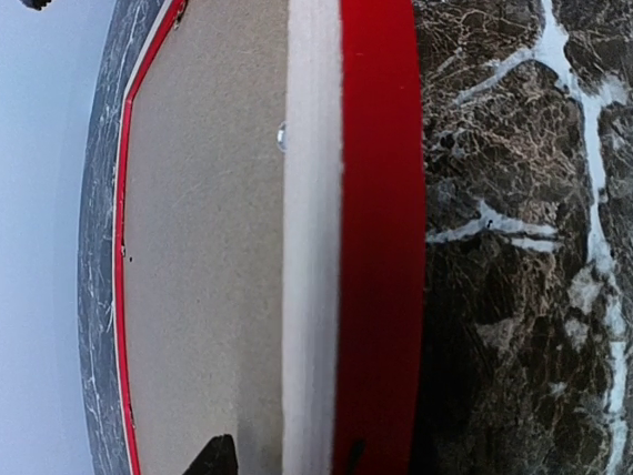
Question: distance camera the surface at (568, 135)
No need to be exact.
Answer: Looks like 4 inches.

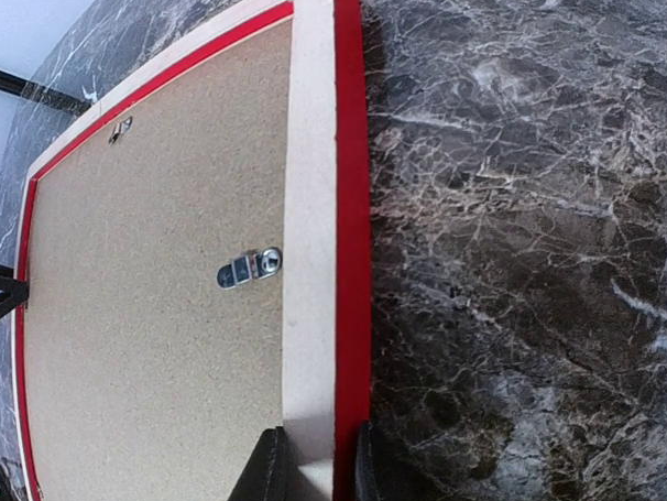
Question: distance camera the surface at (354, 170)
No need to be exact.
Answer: Looks like 4 inches.

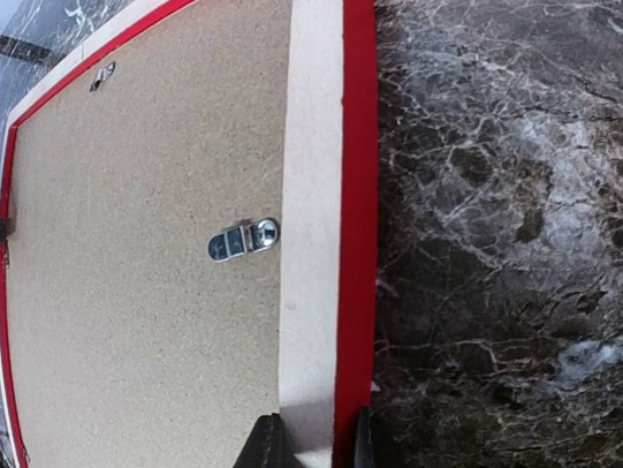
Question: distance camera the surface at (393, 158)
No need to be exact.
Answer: Looks like 4 inches.

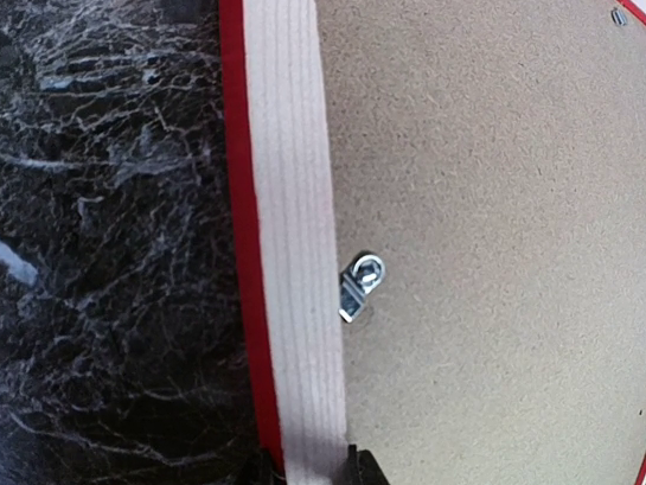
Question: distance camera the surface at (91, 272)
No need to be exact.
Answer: Looks like 3 inches.

